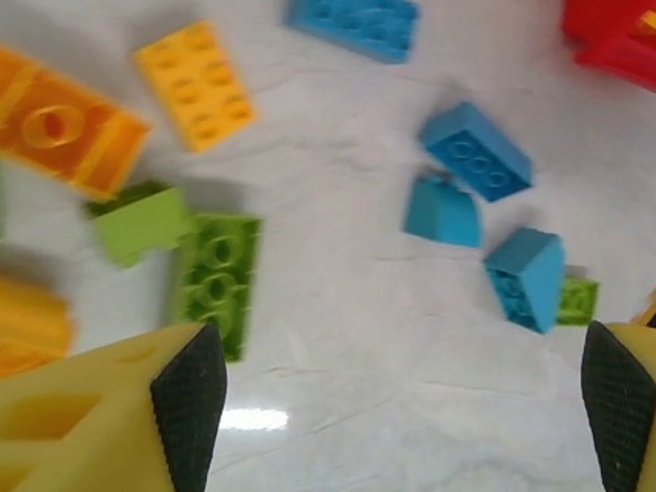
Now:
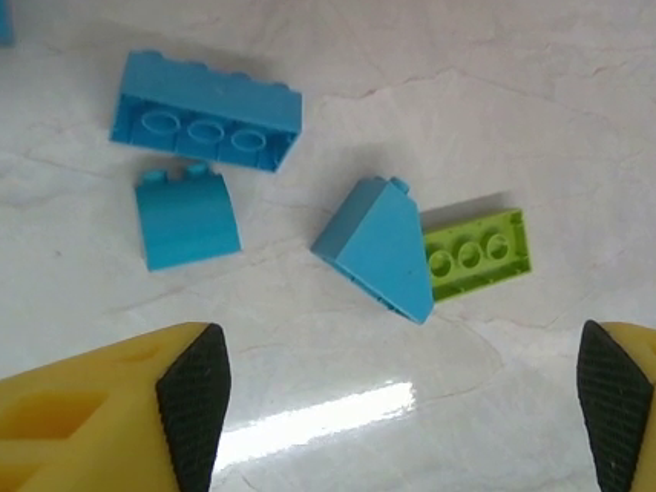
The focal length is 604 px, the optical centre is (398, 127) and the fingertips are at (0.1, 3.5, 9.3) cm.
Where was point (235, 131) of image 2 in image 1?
[494, 170]
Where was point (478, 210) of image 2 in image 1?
[571, 274]
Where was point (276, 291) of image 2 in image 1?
[458, 282]
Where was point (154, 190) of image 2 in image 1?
[442, 190]
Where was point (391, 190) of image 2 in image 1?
[555, 242]
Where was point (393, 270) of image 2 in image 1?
[541, 293]
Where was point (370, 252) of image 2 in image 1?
[534, 277]
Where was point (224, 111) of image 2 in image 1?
[504, 158]
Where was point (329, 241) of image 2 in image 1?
[504, 261]
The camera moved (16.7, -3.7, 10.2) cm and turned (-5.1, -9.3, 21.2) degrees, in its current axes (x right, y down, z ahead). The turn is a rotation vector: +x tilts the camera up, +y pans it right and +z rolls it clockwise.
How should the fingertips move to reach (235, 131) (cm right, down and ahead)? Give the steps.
In image 1: (494, 170)
Lens distortion: small
Without the rotation = (494, 170) rotated by (5.1, 9.3, -21.2) degrees = (595, 60)
Disparity in x = 595 - 235 = 360 px
Pixels from centre = 595 - 398 = 197 px
Depth = (focal length · move right - pixels from centre · move ahead) / disparity = (604 · 16.7 - 197 · 10.2) / 360 = (10086.8 - 2009.4) / 360 = 8077.4 / 360 = 22.4 cm
Right of the camera = (x - centre x) · depth / focal length = (235 - 398) · 22.4 / 604 = -6.0 cm
Down from the camera = (y - centre y) · depth / focal length = (131 - 127) · 22.4 / 604 = 0.1 cm
From the fingertips = (right, down, depth) - fingertips = (-6.0, 0.1, 22.4) - (0.1, 3.5, 9.3) = (-6.1, -3.4, 13.1) cm
Is that point where the fingertips would close? no
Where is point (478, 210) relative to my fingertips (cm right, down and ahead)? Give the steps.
In image 1: (571, 274)
Lens distortion: small
Without the rotation = (571, 274) rotated by (5.1, 9.3, -21.2) degrees = (713, 133)
Disparity in x = 713 - 478 = 235 px
Pixels from centre = 713 - 398 = 315 px
Depth = (focal length · move right - pixels from centre · move ahead) / disparity = (604 · 16.7 - 315 · 10.2) / 235 = (10086.8 - 3213) / 235 = 6873.8 / 235 = 29.3 cm
Right of the camera = (x - centre x) · depth / focal length = (478 - 398) · 29.3 / 604 = 3.9 cm
Down from the camera = (y - centre y) · depth / focal length = (210 - 127) · 29.3 / 604 = 4.0 cm
From the fingertips = (right, down, depth) - fingertips = (3.9, 4.0, 29.3) - (0.1, 3.5, 9.3) = (3.8, 0.5, 20.0) cm
Is that point where the fingertips would close? no
